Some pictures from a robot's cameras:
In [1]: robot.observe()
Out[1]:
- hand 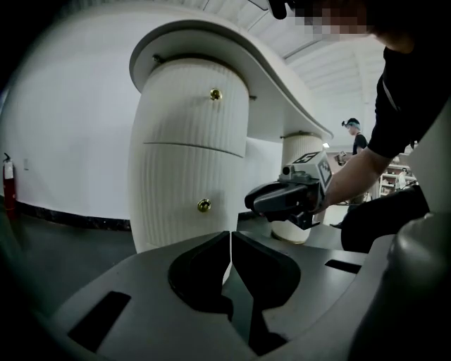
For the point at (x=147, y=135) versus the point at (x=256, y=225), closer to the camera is the point at (x=147, y=135).
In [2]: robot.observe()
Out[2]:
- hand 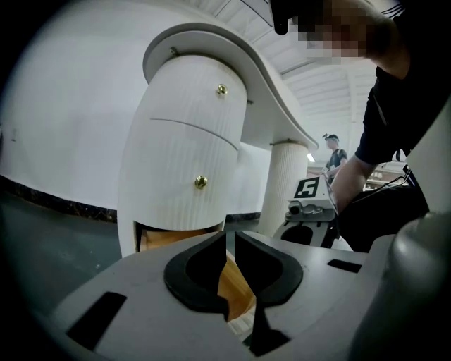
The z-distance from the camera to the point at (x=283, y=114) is 15.6 inches.
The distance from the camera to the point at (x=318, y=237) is 4.9 inches.
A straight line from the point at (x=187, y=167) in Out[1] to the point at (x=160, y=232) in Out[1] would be 5.7 inches long.
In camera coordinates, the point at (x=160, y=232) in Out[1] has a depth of 7.2 inches.
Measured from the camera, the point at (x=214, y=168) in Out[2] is 8.9 inches away.
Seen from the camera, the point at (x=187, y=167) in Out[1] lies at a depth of 7.2 inches.
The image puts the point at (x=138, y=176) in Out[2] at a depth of 6.8 inches.
